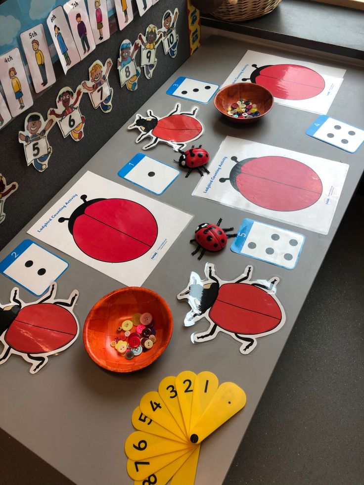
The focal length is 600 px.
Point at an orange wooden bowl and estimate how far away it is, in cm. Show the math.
Pixel: (114, 318)
Edges: (88, 353), (164, 300)
Apparent size = √((164 − 88)² + (353 − 300)²) = 93 px
Real size ≈ 18.4 cm
Depth = focal length × real size / apparent size = 600 × 18.4 / 93 = 118.7 cm
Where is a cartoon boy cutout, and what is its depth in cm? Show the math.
Pixel: (36, 141)
Edges: (34, 112), (38, 171)
Apparent size = √((38 − 34)² + (171 − 112)²) = 59 px
Real size ≈ 13.0 cm
Depth = focal length × real size / apparent size = 600 × 13.0 / 59 = 132.2 cm
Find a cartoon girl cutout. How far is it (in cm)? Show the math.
Pixel: (150, 48)
Edges: (149, 78), (151, 24)
Apparent size = √((151 − 149)² + (78 − 24)²) = 54 px
Real size ≈ 14.4 cm
Depth = focal length × real size / apparent size = 600 × 14.4 / 54 = 160.0 cm
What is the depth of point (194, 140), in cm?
154.5
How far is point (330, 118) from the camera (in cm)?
156.3
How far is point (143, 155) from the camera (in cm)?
151.8
